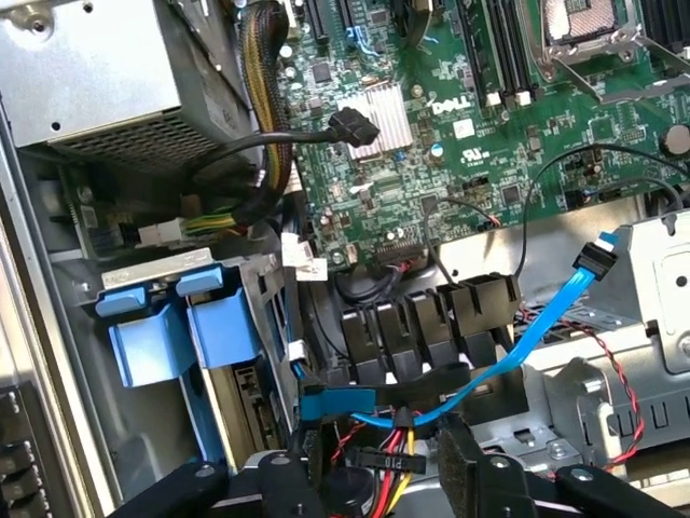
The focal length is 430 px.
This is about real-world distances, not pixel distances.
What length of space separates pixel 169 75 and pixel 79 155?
0.057 m

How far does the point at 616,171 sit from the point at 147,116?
0.305 metres

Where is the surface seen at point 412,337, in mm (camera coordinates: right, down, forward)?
(38, 40, 235)

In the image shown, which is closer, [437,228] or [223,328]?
[223,328]

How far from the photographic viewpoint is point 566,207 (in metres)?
0.304

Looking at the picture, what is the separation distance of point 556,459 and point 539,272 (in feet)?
0.498

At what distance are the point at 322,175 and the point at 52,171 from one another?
0.168 m

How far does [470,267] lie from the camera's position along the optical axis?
0.323 meters

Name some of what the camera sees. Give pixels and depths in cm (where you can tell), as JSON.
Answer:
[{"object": "blue data cable", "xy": [538, 322]}, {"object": "motherboard", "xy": [484, 120], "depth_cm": 29.9}, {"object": "disk", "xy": [229, 330], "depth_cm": 16.9}]

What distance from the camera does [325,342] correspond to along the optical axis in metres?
0.302

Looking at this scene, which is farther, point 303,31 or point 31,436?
point 31,436

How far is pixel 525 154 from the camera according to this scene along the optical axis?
301mm

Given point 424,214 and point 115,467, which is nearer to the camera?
point 115,467

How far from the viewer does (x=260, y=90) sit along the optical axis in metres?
0.216

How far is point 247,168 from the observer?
289 mm

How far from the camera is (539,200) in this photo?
0.997ft

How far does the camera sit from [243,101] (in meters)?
0.290

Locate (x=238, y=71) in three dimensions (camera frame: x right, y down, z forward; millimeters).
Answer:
(-74, -135, 297)
